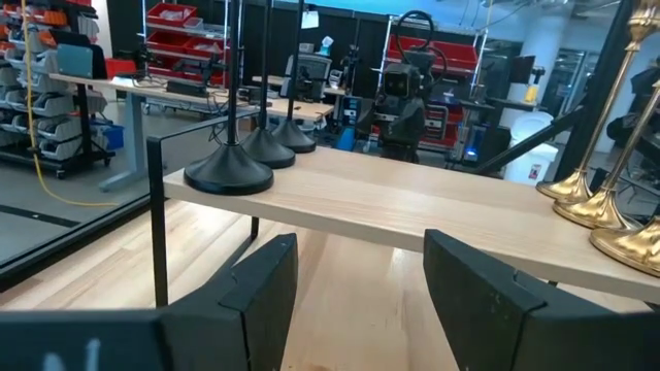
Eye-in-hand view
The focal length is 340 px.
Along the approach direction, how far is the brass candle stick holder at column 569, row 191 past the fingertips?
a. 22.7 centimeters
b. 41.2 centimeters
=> a. 22.7 centimeters
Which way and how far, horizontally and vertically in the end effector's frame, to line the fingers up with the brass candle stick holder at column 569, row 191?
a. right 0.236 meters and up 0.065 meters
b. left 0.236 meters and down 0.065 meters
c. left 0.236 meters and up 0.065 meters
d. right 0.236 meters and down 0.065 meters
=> d. right 0.236 meters and down 0.065 meters
